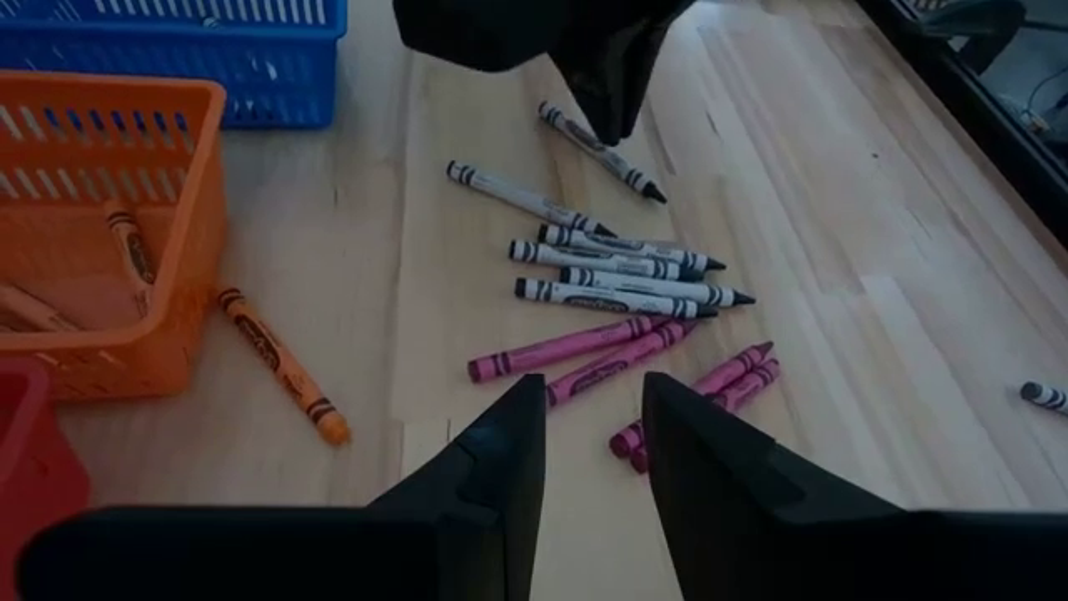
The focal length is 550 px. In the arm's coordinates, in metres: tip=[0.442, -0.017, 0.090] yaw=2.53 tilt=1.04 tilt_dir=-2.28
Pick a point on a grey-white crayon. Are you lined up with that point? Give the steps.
Grey-white crayon: at (528, 201)
Going straight down, the gripper lands at: (522, 529)
Offset right in the picture ≈ -0.004 m
Offset up in the picture ≈ 0.151 m
Picture right, in the arm's axes = (cos(yaw), sin(yaw)) = (cos(2.53), sin(2.53)) = (-0.819, 0.574)
Picture up, in the arm's axes = (-sin(yaw), cos(yaw)) = (-0.574, -0.819)
Move = offset right · picture right + offset up · picture up = -0.004 · (-0.819, 0.574) + 0.151 · (-0.574, -0.819) = (-0.083, -0.126) m
Goal = tip + move = (0.442, -0.017) + (-0.083, -0.126) = (0.359, -0.143) m
Length of the move = √((-0.083)² + (-0.126)²) = 0.151 m
Lined up (within 0.02 m)? 0.151 ≥ 0.02, so no
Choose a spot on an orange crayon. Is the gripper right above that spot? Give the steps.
Orange crayon: at (120, 219)
Going straight down, the gripper lands at: (522, 529)
Offset right in the picture ≈ -0.169 m
Offset up in the picture ≈ 0.105 m
Picture right, in the arm's axes = (cos(yaw), sin(yaw)) = (cos(2.53), sin(2.53)) = (-0.819, 0.574)
Picture up, in the arm's axes = (-sin(yaw), cos(yaw)) = (-0.574, -0.819)
Move = offset right · picture right + offset up · picture up = -0.169 · (-0.819, 0.574) + 0.105 · (-0.574, -0.819) = (0.078, -0.183) m
Goal = tip + move = (0.442, -0.017) + (0.078, -0.183) = (0.520, -0.200) m
Length of the move = √(0.078² + (-0.183)²) = 0.199 m
Lined up (within 0.02 m)? 0.199 ≥ 0.02, so no
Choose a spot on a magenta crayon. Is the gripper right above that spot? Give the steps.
Magenta crayon: at (661, 339)
Going straight down, the gripper lands at: (522, 529)
Offset right in the picture ≈ 0.055 m
Offset up in the picture ≈ 0.078 m
Picture right, in the arm's axes = (cos(yaw), sin(yaw)) = (cos(2.53), sin(2.53)) = (-0.819, 0.574)
Picture up, in the arm's axes = (-sin(yaw), cos(yaw)) = (-0.574, -0.819)
Move = offset right · picture right + offset up · picture up = 0.055 · (-0.819, 0.574) + 0.078 · (-0.574, -0.819) = (-0.090, -0.032) m
Goal = tip + move = (0.442, -0.017) + (-0.090, -0.032) = (0.352, -0.049) m
Length of the move = √((-0.090)² + (-0.032)²) = 0.096 m
Lined up (within 0.02 m)? 0.096 ≥ 0.02, so no
